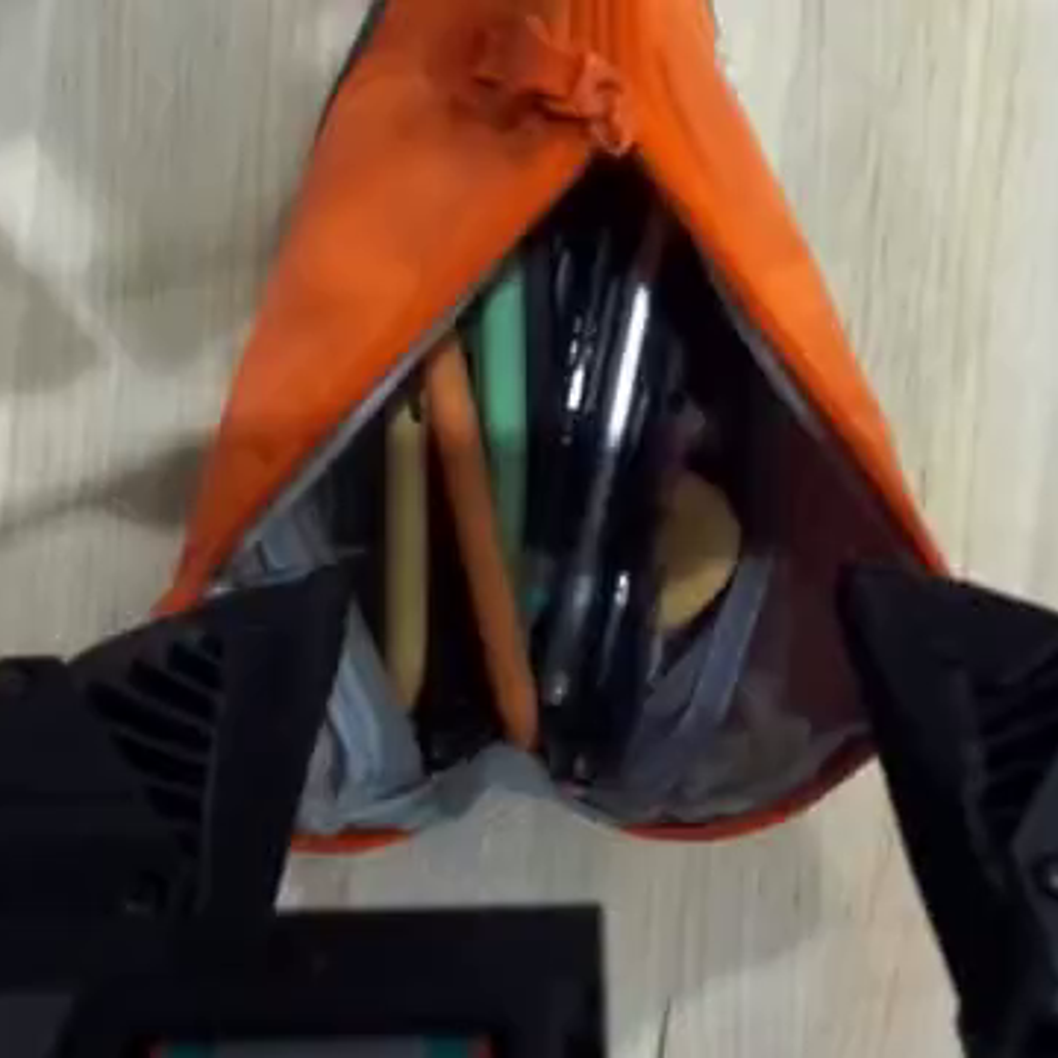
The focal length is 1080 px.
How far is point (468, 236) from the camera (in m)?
0.196
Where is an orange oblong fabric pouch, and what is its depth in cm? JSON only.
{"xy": [504, 98], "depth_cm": 20.0}
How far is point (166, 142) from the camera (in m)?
0.258
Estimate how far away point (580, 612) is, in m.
0.244
